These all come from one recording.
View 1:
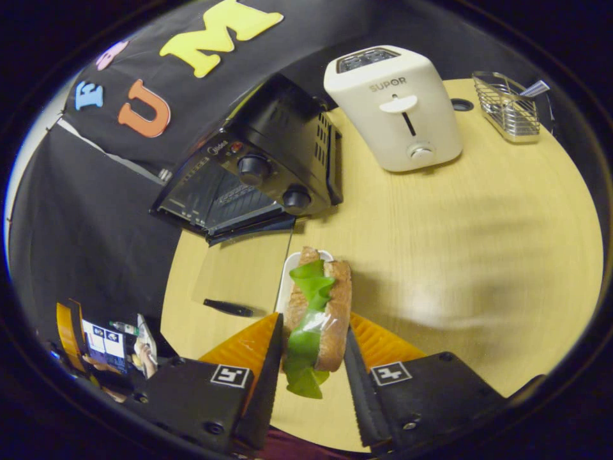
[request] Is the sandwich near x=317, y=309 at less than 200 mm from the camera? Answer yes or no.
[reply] yes
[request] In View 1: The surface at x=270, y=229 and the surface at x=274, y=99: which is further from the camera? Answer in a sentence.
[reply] Ranking the surface at x=270, y=229 and the surface at x=274, y=99 by depth, the farther comes out as the surface at x=270, y=229.
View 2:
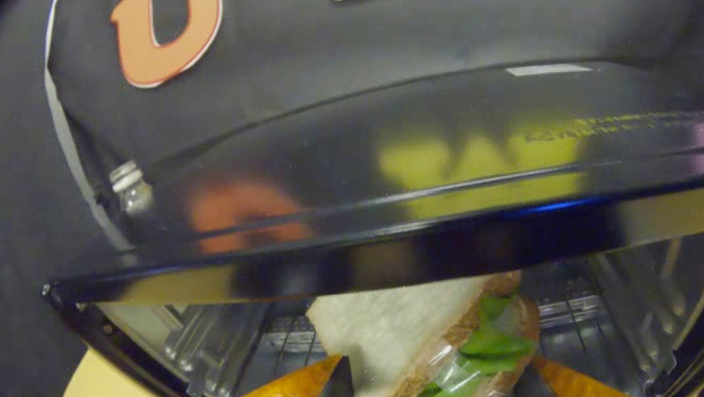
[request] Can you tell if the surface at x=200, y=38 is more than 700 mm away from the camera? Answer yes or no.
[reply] no
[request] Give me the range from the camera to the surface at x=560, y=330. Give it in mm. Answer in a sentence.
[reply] From where the picture was taken, the surface at x=560, y=330 is about 168 mm away.
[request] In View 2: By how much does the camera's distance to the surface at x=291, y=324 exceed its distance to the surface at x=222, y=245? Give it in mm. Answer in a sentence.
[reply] How much farther the surface at x=291, y=324 is than the surface at x=222, y=245 from the camera: 160 mm.
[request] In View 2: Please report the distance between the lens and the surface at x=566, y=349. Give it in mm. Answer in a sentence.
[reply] In camera coordinates, the surface at x=566, y=349 has a depth of 156 mm.
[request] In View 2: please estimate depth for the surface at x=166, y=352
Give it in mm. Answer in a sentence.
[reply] Seen from the camera, the surface at x=166, y=352 lies at a depth of 147 mm.
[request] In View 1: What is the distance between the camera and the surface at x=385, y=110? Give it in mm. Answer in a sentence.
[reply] Relative to the camera, the surface at x=385, y=110 sits at a depth of 167 mm.
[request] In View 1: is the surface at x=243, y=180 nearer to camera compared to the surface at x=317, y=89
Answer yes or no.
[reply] yes
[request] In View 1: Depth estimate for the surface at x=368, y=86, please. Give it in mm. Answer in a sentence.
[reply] As far as I can tell, the surface at x=368, y=86 is 147 mm from the camera.
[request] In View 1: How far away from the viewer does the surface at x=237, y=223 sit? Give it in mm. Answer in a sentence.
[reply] The estimated depth of the surface at x=237, y=223 from the camera is 391 mm.
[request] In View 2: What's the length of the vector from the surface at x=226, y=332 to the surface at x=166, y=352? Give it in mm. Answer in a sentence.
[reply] In the real scene, the surface at x=226, y=332 and the surface at x=166, y=352 are separated by 53 mm, point to point.
